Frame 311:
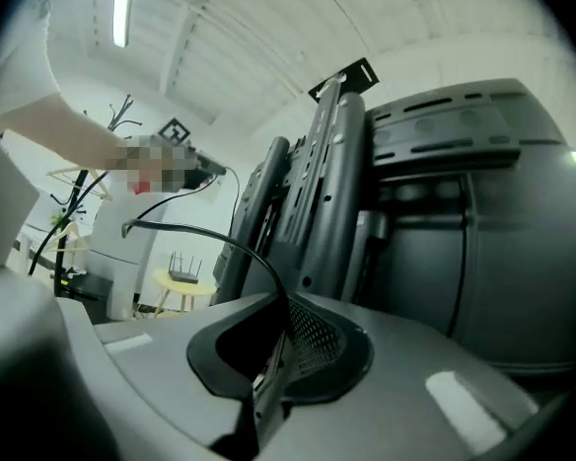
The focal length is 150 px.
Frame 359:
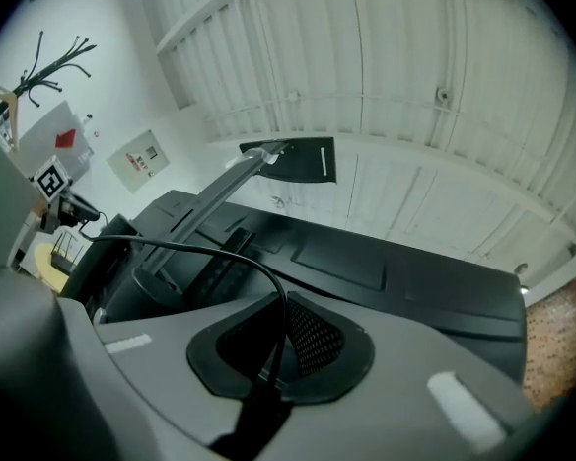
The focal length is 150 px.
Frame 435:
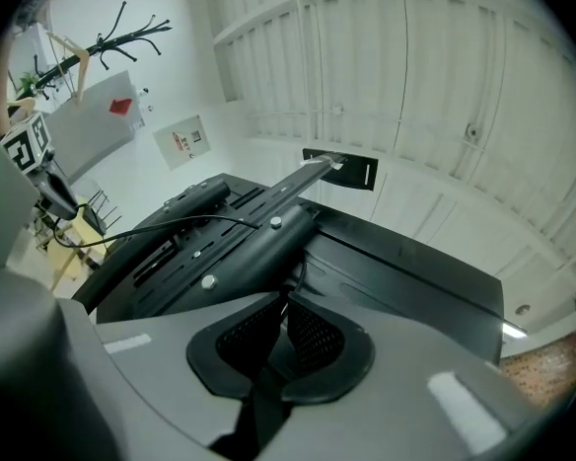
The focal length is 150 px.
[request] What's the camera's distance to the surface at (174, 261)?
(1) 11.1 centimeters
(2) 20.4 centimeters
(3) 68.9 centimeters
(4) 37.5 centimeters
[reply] 2
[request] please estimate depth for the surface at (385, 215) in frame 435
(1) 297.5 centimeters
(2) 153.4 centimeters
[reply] 2
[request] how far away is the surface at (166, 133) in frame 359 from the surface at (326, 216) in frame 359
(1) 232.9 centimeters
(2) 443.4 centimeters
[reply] 1
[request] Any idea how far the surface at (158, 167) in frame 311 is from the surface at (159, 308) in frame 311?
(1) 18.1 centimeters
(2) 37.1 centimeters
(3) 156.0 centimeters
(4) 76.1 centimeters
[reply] 3
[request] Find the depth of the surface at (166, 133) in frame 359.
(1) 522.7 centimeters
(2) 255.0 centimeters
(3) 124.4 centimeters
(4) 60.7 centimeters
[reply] 3
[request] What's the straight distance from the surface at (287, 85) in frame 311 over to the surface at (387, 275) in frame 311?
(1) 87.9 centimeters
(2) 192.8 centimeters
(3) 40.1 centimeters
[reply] 2
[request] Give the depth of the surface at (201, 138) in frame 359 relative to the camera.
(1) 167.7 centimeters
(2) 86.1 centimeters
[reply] 1
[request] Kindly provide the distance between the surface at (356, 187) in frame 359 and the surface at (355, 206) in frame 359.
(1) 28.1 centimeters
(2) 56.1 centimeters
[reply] 1
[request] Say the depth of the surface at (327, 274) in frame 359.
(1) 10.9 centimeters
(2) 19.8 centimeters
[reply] 2
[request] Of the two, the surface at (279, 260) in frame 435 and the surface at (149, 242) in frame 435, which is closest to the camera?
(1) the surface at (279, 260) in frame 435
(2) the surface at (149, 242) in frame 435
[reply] 1
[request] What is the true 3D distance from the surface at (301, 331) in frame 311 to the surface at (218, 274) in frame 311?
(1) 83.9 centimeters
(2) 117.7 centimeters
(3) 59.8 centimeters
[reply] 3
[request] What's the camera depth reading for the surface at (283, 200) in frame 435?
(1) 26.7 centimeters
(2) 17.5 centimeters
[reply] 1
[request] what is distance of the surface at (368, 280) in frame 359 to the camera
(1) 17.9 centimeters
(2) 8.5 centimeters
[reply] 1
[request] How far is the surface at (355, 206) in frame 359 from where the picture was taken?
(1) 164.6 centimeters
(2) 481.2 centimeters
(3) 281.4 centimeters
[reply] 1
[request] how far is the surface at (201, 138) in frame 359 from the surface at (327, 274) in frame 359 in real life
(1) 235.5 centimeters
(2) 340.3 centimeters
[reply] 1
